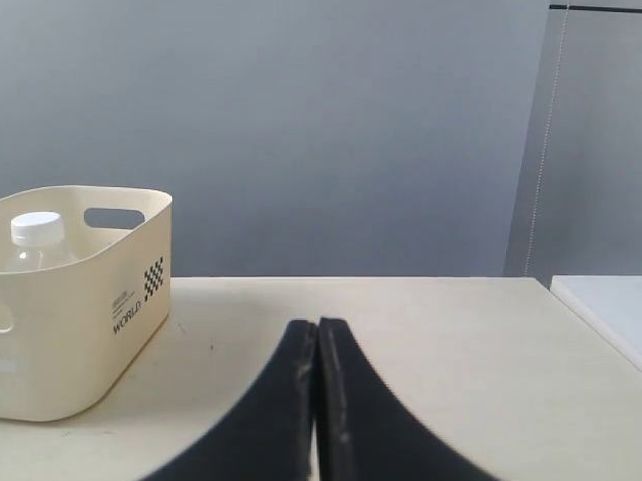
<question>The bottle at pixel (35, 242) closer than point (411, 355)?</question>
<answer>yes</answer>
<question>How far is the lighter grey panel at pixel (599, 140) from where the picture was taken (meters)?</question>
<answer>0.951 meters</answer>
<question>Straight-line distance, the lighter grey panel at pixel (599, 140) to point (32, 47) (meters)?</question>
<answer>1.022 meters</answer>
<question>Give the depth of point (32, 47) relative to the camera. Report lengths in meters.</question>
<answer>0.840 meters</answer>
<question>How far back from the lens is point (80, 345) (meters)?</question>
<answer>0.411 meters</answer>
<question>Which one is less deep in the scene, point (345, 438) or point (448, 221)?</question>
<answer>point (345, 438)</answer>
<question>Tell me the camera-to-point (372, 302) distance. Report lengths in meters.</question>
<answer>0.636 meters</answer>
